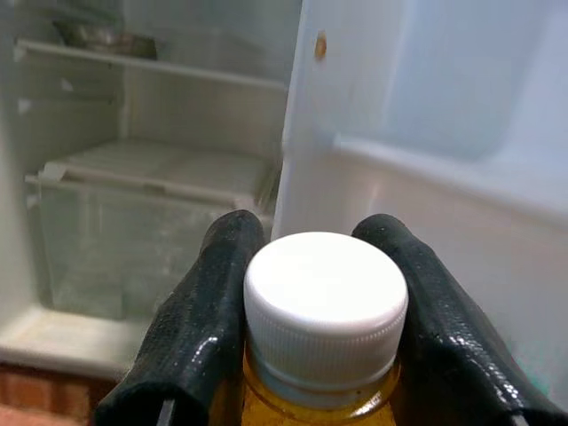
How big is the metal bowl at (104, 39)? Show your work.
Physical size ≈ 13.3 cm
Endpoints: (60, 33), (156, 46)
Size in the image = √((156 - 60)² + (46 - 33)²) = 97 px
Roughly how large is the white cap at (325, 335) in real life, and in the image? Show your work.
Physical size ≈ 3.2 cm
Endpoints: (325, 232), (325, 408)
Size in the image = 408 - 232 = 176 px
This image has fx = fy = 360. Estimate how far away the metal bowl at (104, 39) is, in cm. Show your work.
Distance from the camera = focal length · physical size / size in the image = 360 · 13.3 / 97 = 49.4 cm
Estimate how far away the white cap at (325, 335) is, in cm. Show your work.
Distance from the camera = focal length · physical size / size in the image = 360 · 3.2 / 176 = 6.5 cm
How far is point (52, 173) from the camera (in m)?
0.50
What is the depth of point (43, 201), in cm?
51.7
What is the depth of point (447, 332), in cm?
5.7
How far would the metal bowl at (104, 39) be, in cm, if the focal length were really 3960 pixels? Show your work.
Distance from the camera = focal length · physical size / size in the image = 3960 · 13.3 / 97 = 543.0 cm
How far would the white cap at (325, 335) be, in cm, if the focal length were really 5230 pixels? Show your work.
Distance from the camera = focal length · physical size / size in the image = 5230 · 3.2 / 176 = 95.1 cm
